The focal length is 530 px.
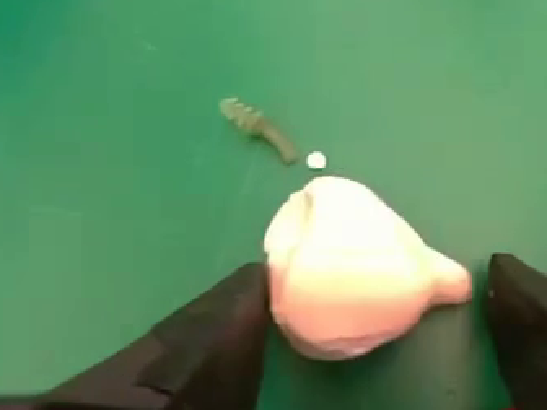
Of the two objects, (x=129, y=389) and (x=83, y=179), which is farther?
(x=83, y=179)

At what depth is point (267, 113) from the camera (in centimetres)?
12.2

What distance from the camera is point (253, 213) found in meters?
0.116

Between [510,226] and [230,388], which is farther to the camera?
[510,226]

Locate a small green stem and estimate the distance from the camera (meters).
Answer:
(256, 126), 0.122 meters

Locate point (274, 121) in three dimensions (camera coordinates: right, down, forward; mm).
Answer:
(0, -19, 121)

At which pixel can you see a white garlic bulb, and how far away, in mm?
[349, 269], 96 mm

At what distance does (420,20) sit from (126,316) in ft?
0.315

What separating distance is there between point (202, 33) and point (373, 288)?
0.077 m

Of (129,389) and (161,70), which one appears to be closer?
(129,389)

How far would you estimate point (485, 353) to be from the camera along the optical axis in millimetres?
102

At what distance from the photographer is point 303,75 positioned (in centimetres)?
12.4

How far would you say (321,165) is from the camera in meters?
0.117

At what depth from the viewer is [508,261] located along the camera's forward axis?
0.095 metres

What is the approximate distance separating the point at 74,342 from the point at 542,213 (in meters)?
0.102

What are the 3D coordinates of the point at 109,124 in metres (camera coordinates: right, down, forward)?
(-0.038, -0.019, 0.127)

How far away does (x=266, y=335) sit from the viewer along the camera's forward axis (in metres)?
0.107

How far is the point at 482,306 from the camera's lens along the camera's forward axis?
0.336ft

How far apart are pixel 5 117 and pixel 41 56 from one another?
1.8 centimetres
